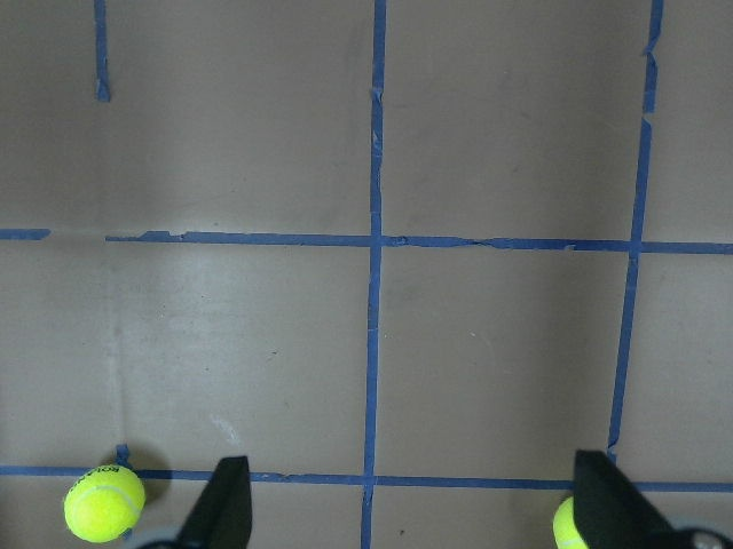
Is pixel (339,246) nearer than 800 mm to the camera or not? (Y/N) Y
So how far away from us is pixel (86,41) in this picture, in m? roughly 0.46 m
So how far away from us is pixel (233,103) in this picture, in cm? roughly 47 cm
